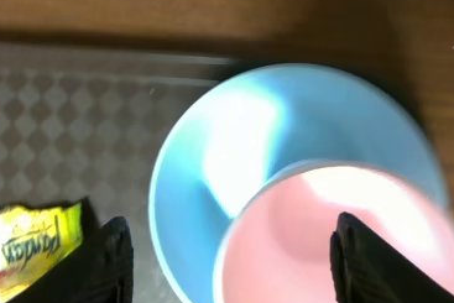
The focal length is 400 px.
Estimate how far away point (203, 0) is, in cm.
22.6
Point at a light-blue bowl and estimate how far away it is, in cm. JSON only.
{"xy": [291, 113], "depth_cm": 20.5}
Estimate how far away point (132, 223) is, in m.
0.225
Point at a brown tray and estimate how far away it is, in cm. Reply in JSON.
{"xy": [32, 125], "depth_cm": 23.6}
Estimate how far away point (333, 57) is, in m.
0.214
